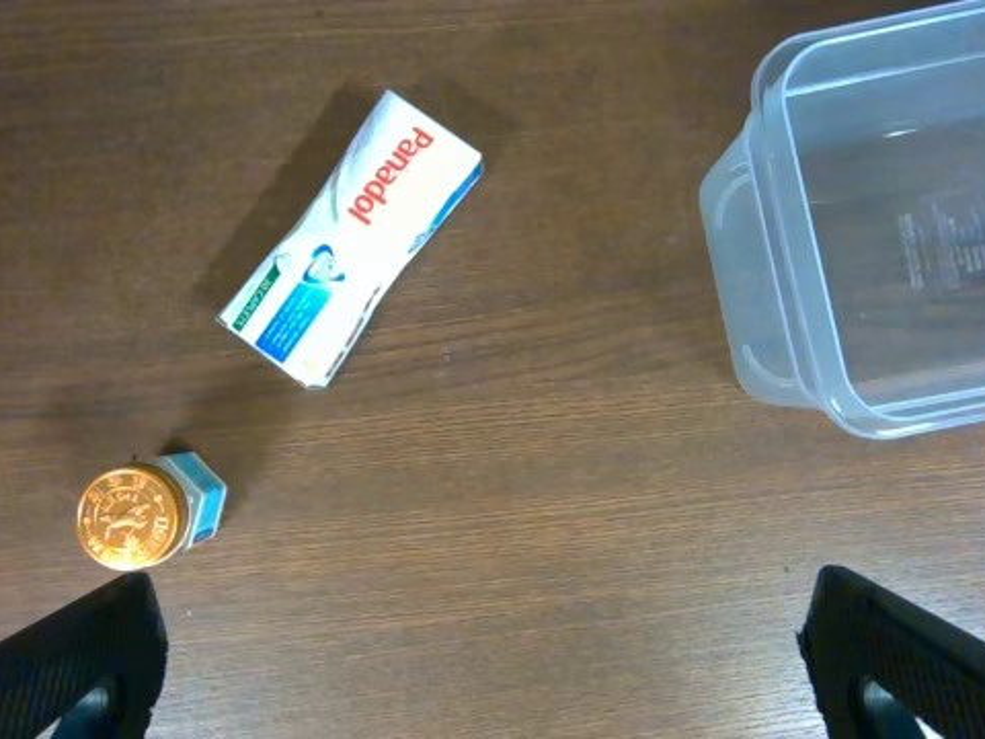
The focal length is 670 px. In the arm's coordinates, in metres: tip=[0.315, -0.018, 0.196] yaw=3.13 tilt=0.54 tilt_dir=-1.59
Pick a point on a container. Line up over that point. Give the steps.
Container: at (924, 191)
Where the gripper would land: (486, 483)
Offset right in the picture ≈ 0.205 m
Offset up in the picture ≈ 0.136 m
Picture right, in the arm's axes = (cos(yaw), sin(yaw)) = (cos(3.13), sin(3.13)) = (-1.000, 0.012)
Picture up, in the arm's axes = (-sin(yaw), cos(yaw)) = (-0.012, -1.000)
Move = offset right · picture right + offset up · picture up = 0.205 · (-1.000, 0.012) + 0.136 · (-0.012, -1.000) = (-0.207, -0.134) m
Target = tip + move = (0.315, -0.018) + (-0.207, -0.134) = (0.108, -0.152) m
Distance to move = √((-0.207)² + (-0.134)²) = 0.247 m
Lined up already (within 0.02 m)? 0.247 ≥ 0.02, so no
